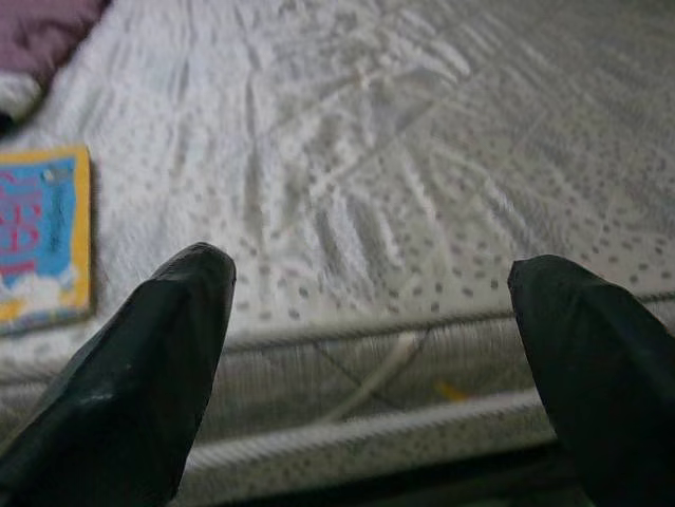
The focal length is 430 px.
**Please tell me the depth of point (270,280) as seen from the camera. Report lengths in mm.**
Close to 292 mm.

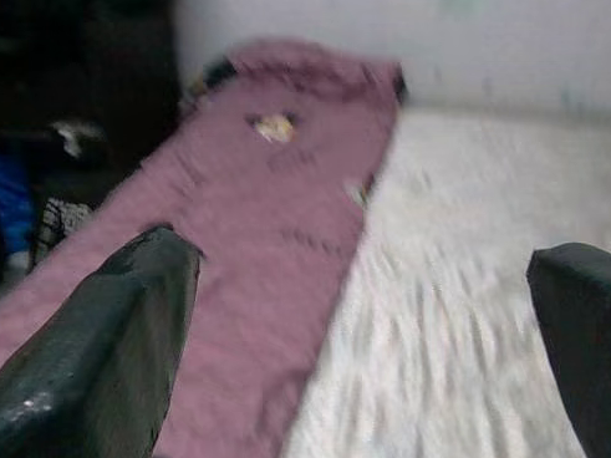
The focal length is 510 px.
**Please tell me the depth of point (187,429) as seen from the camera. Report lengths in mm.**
Close to 484 mm.

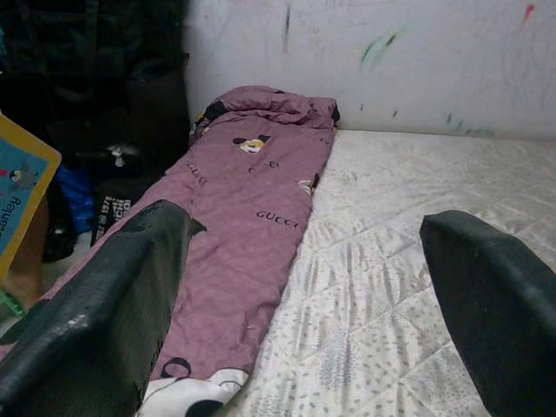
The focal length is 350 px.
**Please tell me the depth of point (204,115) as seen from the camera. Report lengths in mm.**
Close to 1327 mm.

